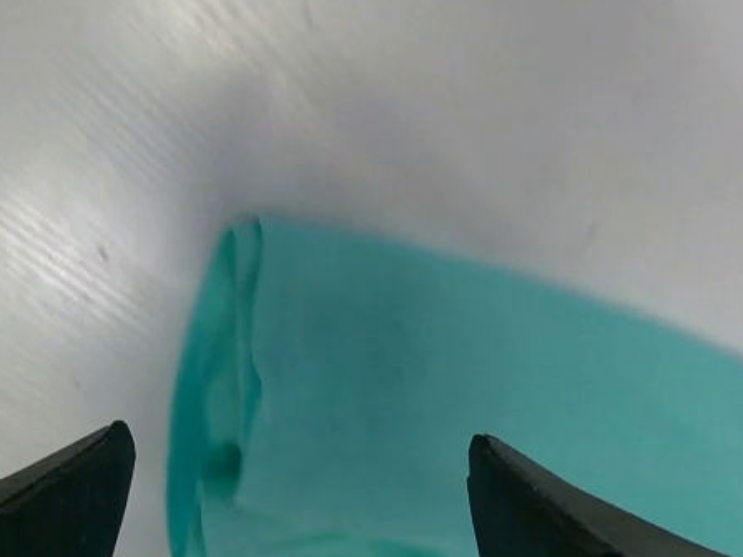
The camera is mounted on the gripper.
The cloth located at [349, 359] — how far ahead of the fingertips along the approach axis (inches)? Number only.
3.9
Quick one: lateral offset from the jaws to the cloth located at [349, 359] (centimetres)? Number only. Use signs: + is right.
1.6
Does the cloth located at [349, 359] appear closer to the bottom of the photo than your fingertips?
no
